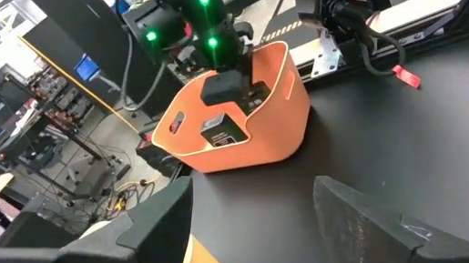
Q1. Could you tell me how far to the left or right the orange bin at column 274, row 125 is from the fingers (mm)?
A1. 55mm right

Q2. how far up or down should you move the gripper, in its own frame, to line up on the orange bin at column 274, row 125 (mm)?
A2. 72mm down

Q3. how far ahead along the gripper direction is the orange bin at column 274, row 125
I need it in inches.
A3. approx. 11.9in

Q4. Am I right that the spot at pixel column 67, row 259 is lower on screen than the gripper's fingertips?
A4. yes

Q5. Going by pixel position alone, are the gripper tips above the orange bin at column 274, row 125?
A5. no

